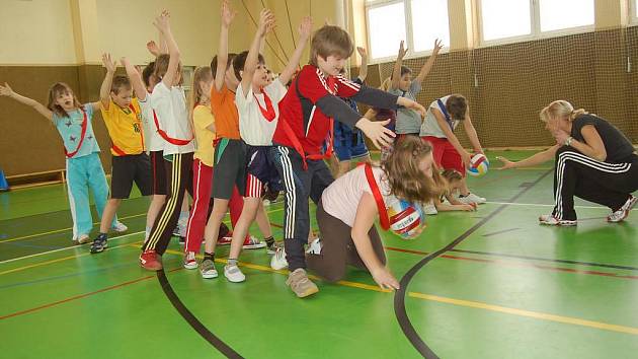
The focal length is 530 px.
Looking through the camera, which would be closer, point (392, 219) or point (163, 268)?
point (392, 219)

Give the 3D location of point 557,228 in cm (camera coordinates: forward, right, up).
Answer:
(436, 195, -40)

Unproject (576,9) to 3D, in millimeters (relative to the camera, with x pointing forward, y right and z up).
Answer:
(10789, 5223, 3438)

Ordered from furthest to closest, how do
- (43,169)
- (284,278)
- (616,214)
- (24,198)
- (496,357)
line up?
(43,169), (24,198), (616,214), (284,278), (496,357)

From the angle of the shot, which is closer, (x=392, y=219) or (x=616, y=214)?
(x=392, y=219)

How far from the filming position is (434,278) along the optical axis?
3.37 m

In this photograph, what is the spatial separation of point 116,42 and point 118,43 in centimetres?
6

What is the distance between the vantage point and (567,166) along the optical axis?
4.46m

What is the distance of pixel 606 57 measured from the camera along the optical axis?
10133mm

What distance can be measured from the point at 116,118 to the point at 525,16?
9.44 m

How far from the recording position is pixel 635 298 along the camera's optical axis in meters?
2.78

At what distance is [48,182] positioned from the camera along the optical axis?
12477 mm

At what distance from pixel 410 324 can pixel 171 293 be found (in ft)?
5.39

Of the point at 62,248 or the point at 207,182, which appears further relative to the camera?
the point at 62,248

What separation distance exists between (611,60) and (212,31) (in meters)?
10.5

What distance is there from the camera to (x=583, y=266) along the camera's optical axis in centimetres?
338

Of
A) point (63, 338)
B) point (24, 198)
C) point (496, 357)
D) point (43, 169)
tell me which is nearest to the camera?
point (496, 357)

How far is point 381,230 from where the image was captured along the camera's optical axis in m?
4.87

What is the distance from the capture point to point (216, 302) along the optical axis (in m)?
3.24

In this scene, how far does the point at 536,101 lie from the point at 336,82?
9.06 meters

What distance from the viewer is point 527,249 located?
382 cm

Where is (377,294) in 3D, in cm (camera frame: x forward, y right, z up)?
(315, 34, -68)

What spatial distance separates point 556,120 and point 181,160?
311 cm
